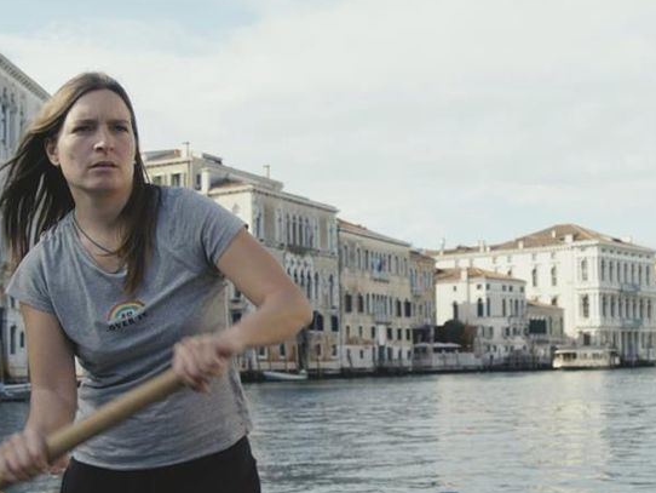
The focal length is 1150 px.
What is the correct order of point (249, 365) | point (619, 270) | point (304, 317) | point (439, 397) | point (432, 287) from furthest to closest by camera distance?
point (619, 270) → point (432, 287) → point (249, 365) → point (439, 397) → point (304, 317)

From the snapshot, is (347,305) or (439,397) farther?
(347,305)

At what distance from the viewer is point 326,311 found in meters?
47.6

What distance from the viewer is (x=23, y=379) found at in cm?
2706

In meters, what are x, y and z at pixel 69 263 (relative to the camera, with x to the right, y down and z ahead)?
(-0.40, 0.03, 1.78)

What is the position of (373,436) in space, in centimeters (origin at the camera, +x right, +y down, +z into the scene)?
(53, 220, 1332)

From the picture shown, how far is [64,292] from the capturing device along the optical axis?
178 centimetres

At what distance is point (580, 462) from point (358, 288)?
40.7m

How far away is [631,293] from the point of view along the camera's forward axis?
242 ft

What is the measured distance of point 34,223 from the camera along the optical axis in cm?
205

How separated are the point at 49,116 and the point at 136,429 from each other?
0.51m

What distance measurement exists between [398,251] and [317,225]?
7.90m

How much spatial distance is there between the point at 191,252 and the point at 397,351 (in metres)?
52.2

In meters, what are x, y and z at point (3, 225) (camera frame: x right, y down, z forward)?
(-0.57, -0.04, 2.01)

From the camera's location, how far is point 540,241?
70.8 metres

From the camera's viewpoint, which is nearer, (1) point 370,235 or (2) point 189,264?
(2) point 189,264

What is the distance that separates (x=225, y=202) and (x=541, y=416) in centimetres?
2656

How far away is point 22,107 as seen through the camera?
30457mm

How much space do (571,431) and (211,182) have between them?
97.9 ft

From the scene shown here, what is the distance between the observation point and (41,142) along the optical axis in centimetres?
187

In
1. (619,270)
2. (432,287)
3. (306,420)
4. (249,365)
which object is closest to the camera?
(306,420)

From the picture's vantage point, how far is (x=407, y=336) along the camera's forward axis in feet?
180

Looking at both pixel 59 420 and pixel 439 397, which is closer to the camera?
pixel 59 420
